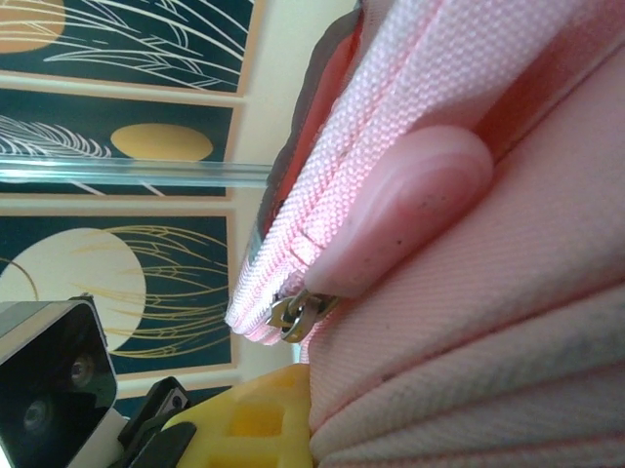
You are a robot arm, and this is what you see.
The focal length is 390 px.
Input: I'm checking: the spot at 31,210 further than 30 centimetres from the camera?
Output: Yes
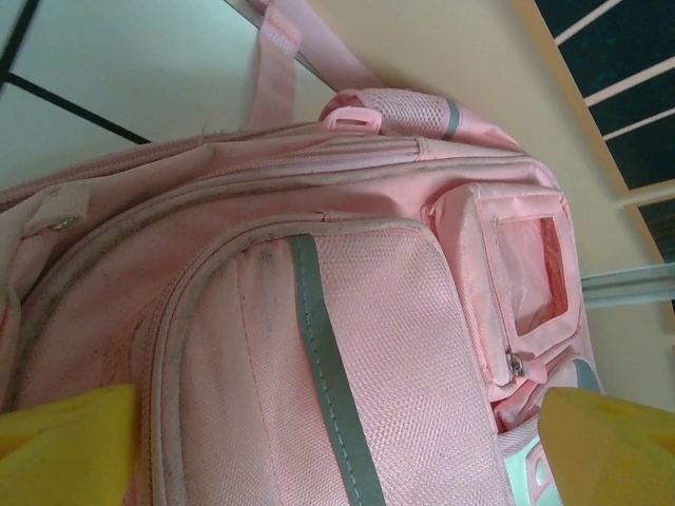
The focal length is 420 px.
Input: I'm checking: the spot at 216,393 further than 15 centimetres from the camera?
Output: No
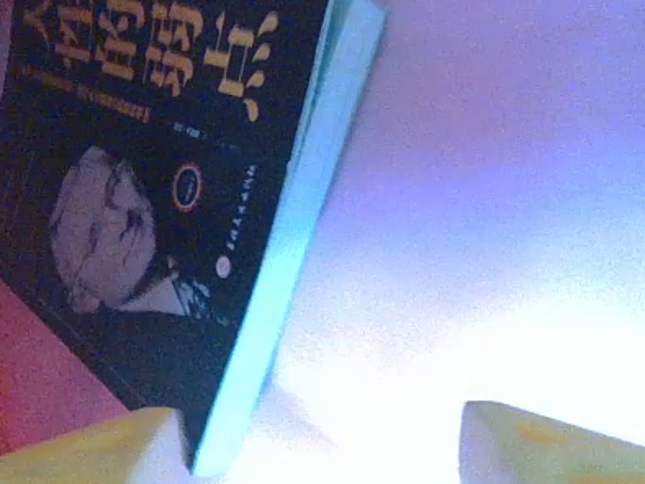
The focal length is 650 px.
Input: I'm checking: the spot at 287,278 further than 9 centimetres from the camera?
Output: Yes
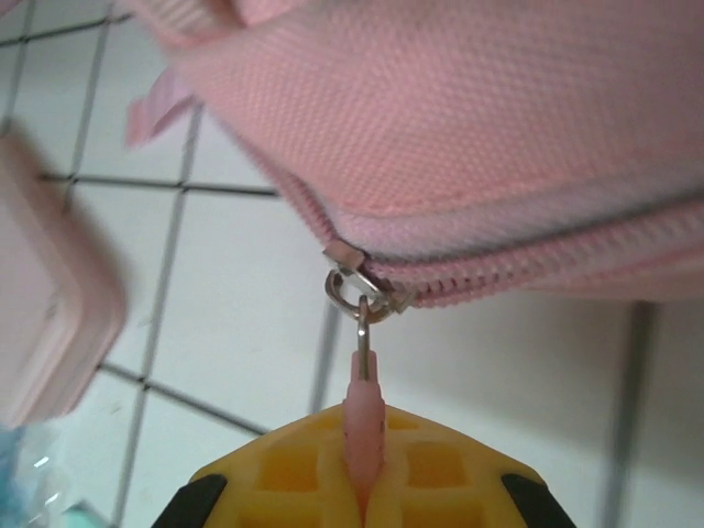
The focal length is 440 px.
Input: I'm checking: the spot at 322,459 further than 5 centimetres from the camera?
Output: Yes
